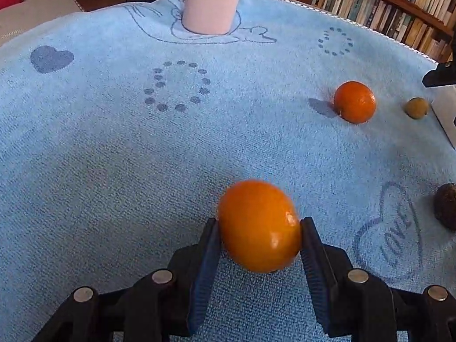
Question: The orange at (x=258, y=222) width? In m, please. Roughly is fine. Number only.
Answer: 0.03

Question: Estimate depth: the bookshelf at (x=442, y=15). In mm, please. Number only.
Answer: 872

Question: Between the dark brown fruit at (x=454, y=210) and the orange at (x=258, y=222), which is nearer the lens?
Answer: orange

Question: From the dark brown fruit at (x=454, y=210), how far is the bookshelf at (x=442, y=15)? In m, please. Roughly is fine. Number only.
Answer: 1.17

